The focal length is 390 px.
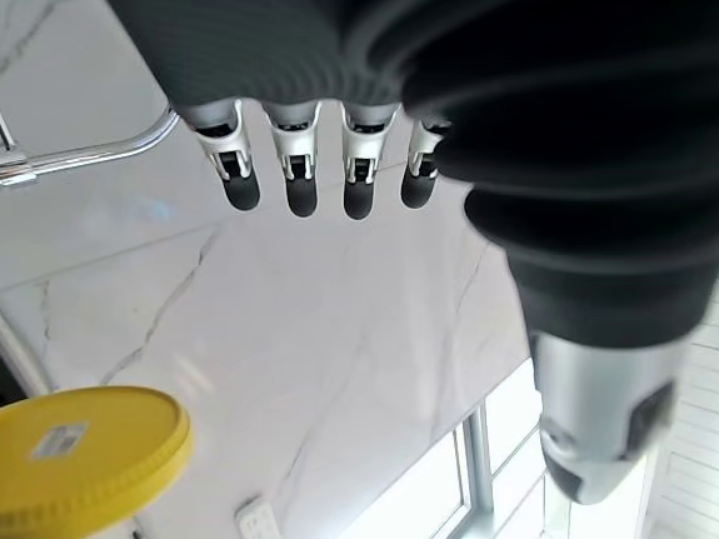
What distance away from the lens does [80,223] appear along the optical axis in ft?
1.746

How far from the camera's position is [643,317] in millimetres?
66

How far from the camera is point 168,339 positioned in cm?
61.9

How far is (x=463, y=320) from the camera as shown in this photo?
44.00 inches

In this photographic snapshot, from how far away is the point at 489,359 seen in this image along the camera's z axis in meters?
1.241

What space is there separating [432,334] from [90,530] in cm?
89.2

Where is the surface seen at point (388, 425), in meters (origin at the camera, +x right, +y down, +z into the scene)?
(0.074, 0.404, 0.979)

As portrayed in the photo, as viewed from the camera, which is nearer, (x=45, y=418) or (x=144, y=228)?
(x=45, y=418)

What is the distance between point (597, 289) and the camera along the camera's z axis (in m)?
0.066

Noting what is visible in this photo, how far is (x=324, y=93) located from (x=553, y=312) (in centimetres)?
6.9

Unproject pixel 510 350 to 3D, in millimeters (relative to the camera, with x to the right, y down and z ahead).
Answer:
(517, 279, 1317)

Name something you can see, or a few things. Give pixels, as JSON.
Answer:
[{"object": "yellow plate", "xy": [65, 453]}]

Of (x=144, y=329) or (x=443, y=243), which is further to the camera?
(x=443, y=243)

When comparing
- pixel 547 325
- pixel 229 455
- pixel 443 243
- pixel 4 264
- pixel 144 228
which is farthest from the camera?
pixel 443 243

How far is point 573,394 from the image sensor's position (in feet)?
0.263

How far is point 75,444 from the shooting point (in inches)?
10.24

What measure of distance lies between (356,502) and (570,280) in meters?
1.061

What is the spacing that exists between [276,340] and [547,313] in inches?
27.79
